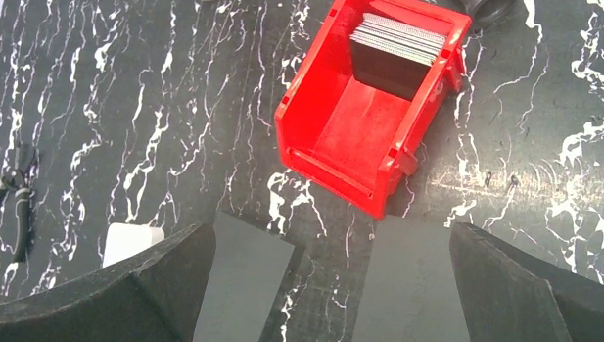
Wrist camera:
camera distance difference the red tray at <332, 129> vs the credit cards at <400, 37>:
7.1 centimetres.
camera distance difference the point at <162, 3> vs the point at <337, 162>:
15.0 centimetres.
the red tray at <332, 129> → the point at <461, 159> length:
13.5 centimetres.
depth of the point at <461, 159>:
38.5 centimetres.
depth at the point at <565, 178>:
34.5 centimetres.
